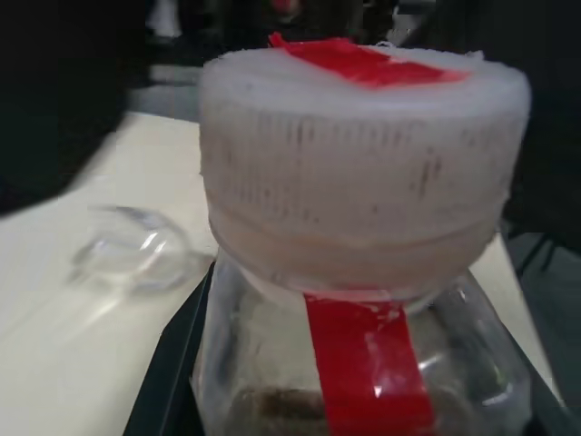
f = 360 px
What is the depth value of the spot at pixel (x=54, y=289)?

27.8 cm

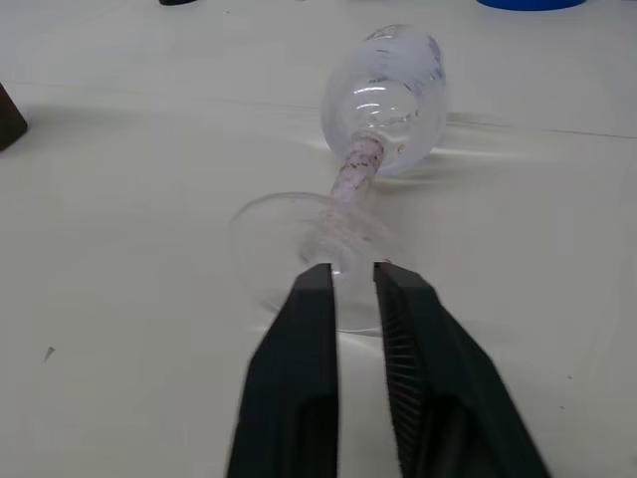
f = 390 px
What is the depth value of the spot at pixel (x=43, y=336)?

17.8 cm

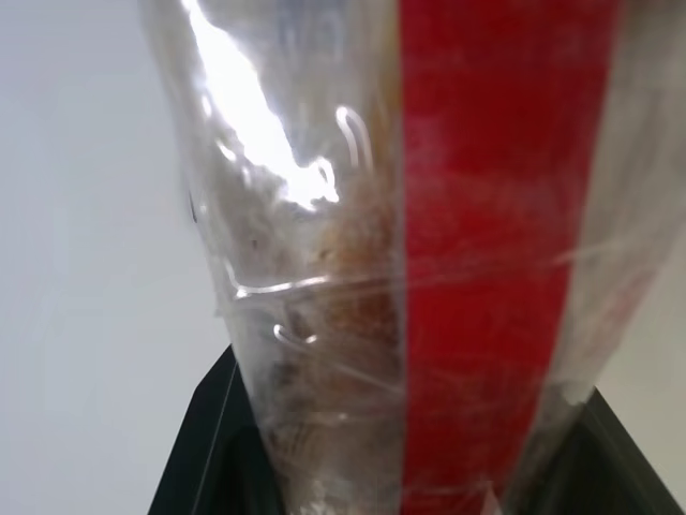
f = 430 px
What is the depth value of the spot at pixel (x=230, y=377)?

7.3 cm

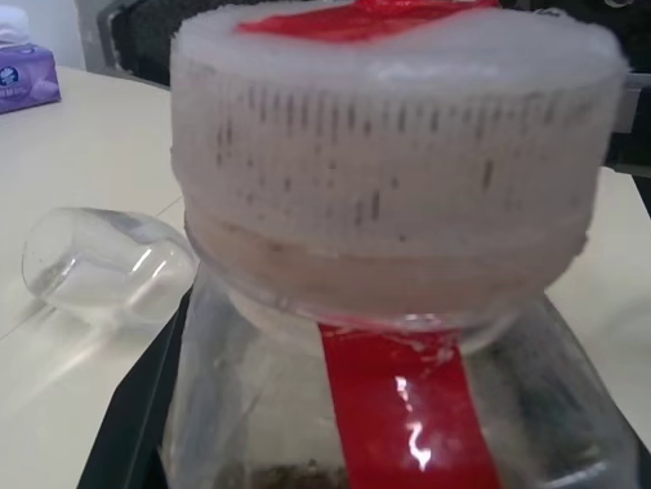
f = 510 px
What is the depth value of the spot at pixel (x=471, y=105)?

6.4 cm

